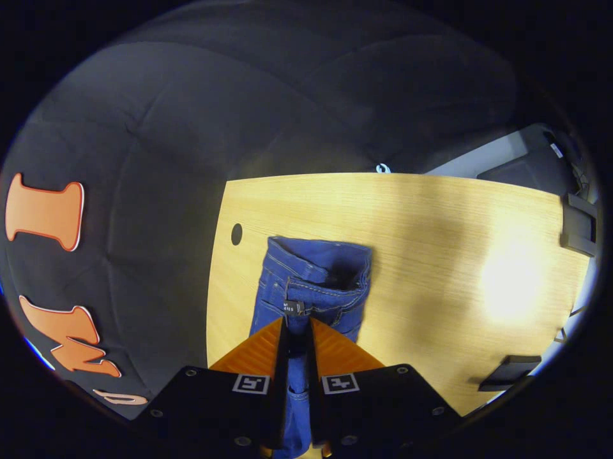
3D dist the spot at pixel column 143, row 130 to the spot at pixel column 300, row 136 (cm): 46.2
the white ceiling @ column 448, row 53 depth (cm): Not visible
